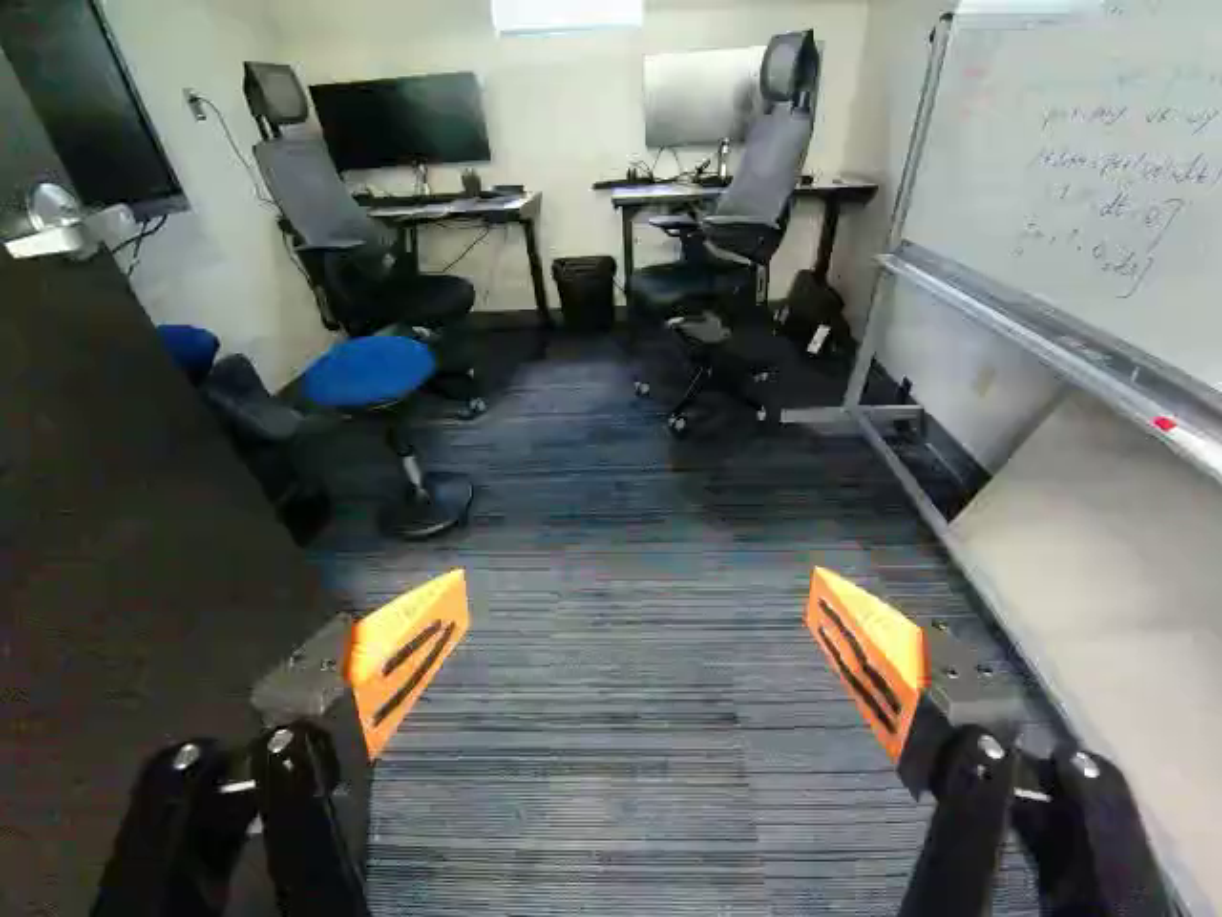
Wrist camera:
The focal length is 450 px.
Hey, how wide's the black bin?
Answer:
about 1.0 ft
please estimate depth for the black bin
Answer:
about 8.5 ft
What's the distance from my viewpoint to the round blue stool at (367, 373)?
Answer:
about 3.8 ft
